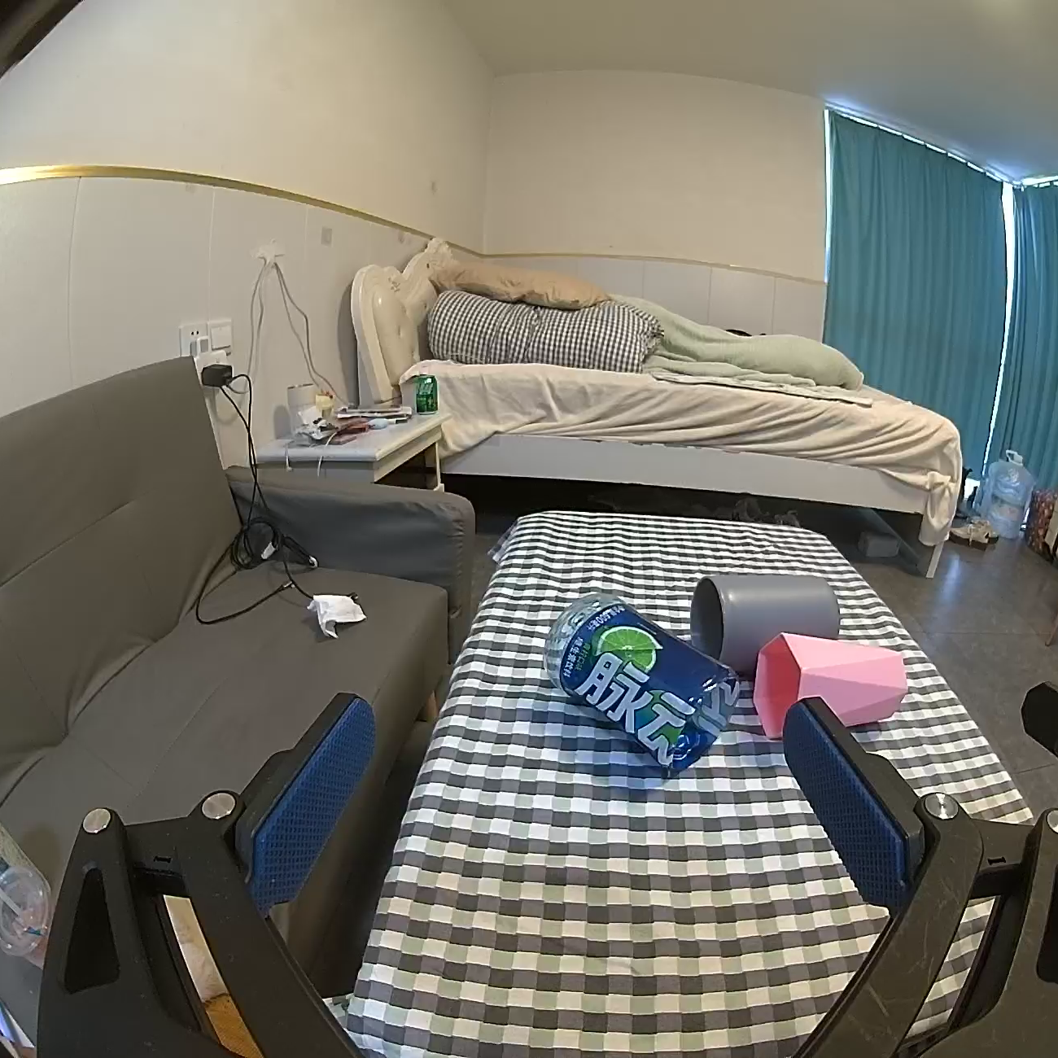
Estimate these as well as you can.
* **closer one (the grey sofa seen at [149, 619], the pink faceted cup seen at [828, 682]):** pink faceted cup
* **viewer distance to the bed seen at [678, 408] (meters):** 1.485
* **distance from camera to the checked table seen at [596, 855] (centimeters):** 22.1
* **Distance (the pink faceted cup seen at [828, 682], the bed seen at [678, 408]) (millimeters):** 1340
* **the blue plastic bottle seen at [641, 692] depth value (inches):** 10.3
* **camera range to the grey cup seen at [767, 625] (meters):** 0.326
